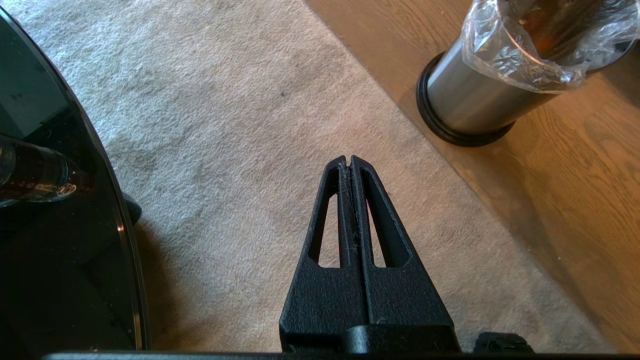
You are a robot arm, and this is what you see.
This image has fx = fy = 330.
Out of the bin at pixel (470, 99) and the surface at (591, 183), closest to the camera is the bin at pixel (470, 99).
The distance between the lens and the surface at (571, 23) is 50.5 centimetres.
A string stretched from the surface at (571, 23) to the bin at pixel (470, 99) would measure 17.7 centimetres.
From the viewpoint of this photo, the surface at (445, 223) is 69.7 centimetres away.
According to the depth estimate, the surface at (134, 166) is 70.7 centimetres from the camera.
